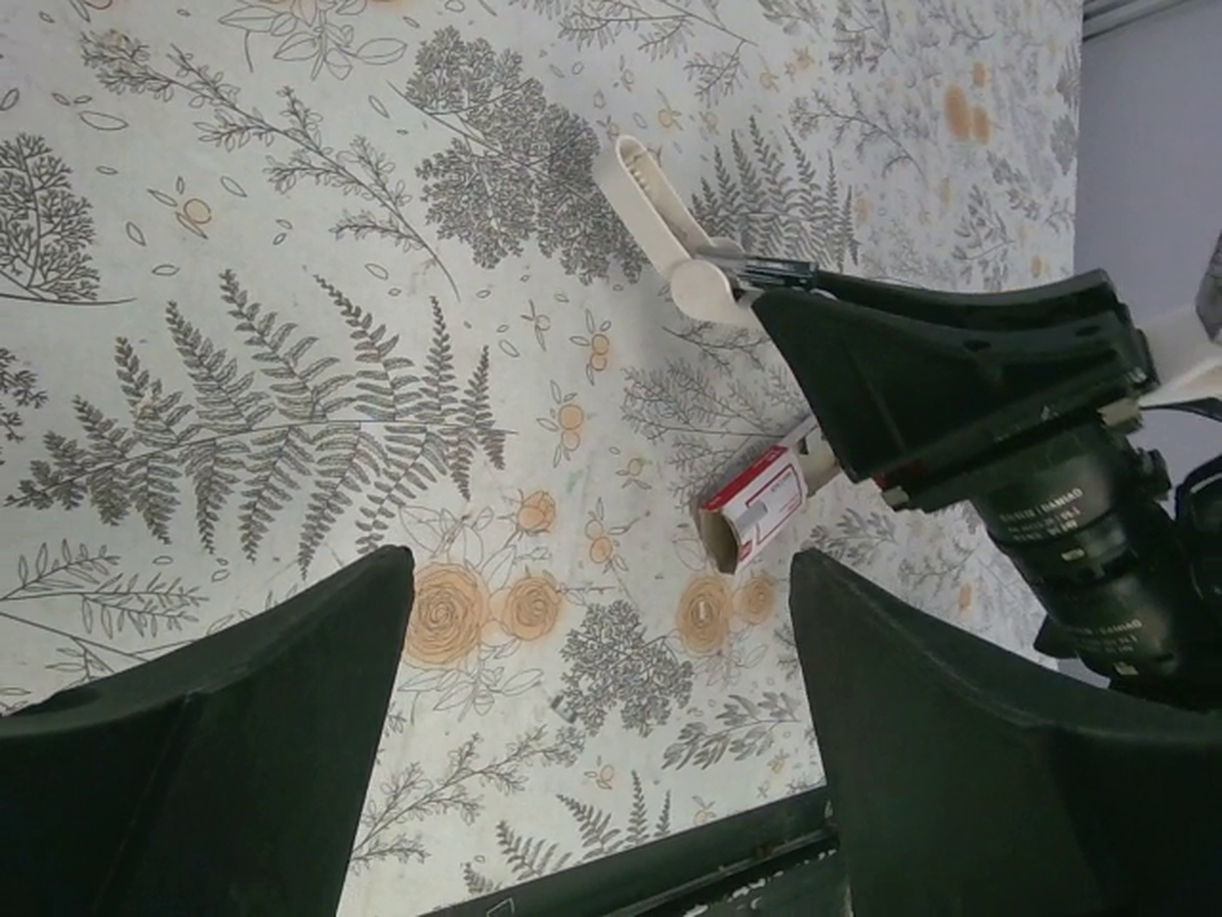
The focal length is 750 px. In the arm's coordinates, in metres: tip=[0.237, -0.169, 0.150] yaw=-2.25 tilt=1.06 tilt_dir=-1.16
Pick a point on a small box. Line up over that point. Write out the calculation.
Small box: pixel (757, 505)
Going straight down, the gripper lands at: (339, 523)
Offset right in the image ≈ 0.201 m
Offset up in the image ≈ 0.002 m
Image right, in the arm's axes = (cos(yaw), sin(yaw)) = (cos(-2.25), sin(-2.25)) = (-0.628, -0.778)
Image up, in the arm's axes = (-sin(yaw), cos(yaw)) = (0.778, -0.628)
Move = offset right × image right + offset up × image up = 0.201 × (-0.628, -0.778) + 0.002 × (0.778, -0.628) = (-0.125, -0.158) m
Target = tip + move = (0.237, -0.169) + (-0.125, -0.158) = (0.112, -0.327) m
Length of the move = √((-0.125)² + (-0.158)²) = 0.201 m
Lined up to begin with (within 0.02 m)? 0.201 ≥ 0.02, so no
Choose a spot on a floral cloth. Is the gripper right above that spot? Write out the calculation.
Floral cloth: pixel (333, 310)
Going straight down, the gripper lands at: (339, 523)
Offset right in the image ≈ -0.004 m
Offset up in the image ≈ 0.073 m
Image right, in the arm's axes = (cos(yaw), sin(yaw)) = (cos(-2.25), sin(-2.25)) = (-0.628, -0.778)
Image up, in the arm's axes = (-sin(yaw), cos(yaw)) = (0.778, -0.628)
Move = offset right × image right + offset up × image up = -0.004 × (-0.628, -0.778) + 0.073 × (0.778, -0.628) = (0.059, -0.043) m
Target = tip + move = (0.237, -0.169) + (0.059, -0.043) = (0.296, -0.212) m
Length of the move = √(0.059² + (-0.043)²) = 0.073 m
Lined up (within 0.02 m)? 0.073 ≥ 0.02, so no
